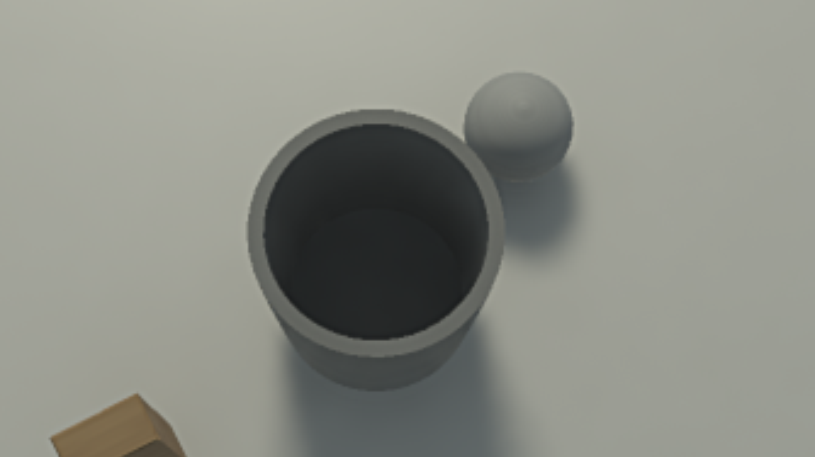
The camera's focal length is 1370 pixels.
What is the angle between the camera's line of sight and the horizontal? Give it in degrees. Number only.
74
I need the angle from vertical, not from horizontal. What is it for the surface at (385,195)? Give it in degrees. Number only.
3
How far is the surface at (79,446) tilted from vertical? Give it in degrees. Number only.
90
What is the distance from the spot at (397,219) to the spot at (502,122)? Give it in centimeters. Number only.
5
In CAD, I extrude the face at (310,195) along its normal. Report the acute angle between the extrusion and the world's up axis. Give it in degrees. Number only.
87
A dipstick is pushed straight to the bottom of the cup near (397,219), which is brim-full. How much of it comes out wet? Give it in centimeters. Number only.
8
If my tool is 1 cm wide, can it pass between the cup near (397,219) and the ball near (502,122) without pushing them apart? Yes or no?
yes
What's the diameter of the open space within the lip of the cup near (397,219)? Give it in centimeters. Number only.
7
